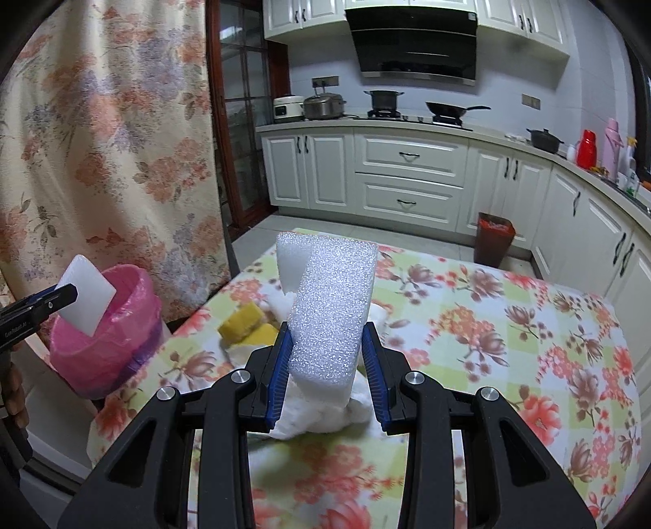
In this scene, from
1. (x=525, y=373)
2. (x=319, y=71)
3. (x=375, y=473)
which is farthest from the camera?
(x=319, y=71)

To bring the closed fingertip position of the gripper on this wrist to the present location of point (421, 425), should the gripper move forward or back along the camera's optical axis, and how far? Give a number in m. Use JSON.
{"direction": "back", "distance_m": 0.075}

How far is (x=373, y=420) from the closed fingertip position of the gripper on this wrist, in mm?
160

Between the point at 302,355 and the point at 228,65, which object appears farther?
the point at 228,65

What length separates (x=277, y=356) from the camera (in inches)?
3.52

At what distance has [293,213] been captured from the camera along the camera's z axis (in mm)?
2062

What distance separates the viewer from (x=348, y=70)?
5.257 ft

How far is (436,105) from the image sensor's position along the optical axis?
129.1 centimetres

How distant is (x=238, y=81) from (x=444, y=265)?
82.25 inches

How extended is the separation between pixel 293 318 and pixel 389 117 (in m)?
1.776

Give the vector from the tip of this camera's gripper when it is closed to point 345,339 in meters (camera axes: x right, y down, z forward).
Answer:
(0.007, -0.006, -0.023)

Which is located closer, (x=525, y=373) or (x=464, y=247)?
(x=525, y=373)

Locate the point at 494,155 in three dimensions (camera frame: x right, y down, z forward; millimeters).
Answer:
(991, -668, 1126)

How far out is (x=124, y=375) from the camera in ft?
0.857

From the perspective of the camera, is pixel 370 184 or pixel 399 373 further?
pixel 370 184

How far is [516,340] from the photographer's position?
0.274 meters

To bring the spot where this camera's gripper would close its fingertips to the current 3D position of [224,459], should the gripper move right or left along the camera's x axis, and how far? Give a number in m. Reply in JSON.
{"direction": "left", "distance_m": 0.025}

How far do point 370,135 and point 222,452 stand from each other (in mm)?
1657

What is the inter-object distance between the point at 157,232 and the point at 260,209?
170.5cm

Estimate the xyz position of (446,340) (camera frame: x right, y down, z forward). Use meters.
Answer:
(0.159, 0.095, 0.297)

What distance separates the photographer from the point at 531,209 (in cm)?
116.7

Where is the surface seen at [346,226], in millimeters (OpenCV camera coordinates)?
(149, -319, 1871)

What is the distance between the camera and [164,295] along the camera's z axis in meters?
0.511

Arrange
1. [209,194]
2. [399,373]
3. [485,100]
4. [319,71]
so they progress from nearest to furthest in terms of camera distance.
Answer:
1. [399,373]
2. [209,194]
3. [485,100]
4. [319,71]

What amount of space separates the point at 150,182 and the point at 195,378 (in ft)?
1.465

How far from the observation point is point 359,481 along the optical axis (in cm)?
17.0

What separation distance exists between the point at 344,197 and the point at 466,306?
1.514 meters
